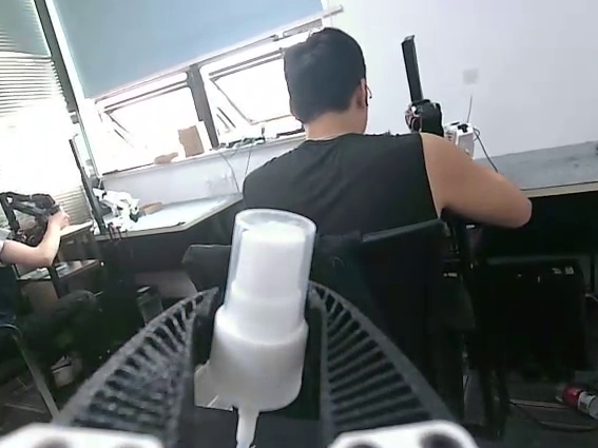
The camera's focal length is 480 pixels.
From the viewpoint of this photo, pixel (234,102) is 8 feet away.
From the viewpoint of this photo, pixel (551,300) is 5 feet away.
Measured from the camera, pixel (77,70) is 10 feet away.
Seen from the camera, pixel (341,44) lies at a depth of 3 feet.
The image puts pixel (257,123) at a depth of 8 feet.
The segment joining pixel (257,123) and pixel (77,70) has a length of 4 feet.
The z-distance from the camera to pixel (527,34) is 6 feet.
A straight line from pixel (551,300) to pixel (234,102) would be 6 feet long.
